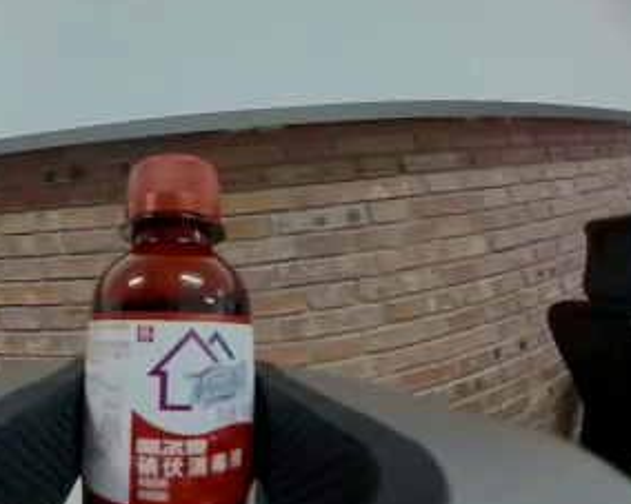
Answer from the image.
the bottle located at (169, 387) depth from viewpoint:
8 cm.
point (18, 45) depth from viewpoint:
47 cm.
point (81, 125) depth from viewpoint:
52 cm.
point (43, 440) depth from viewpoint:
7 cm.
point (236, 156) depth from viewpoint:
77 cm.
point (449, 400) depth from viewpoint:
92 cm.
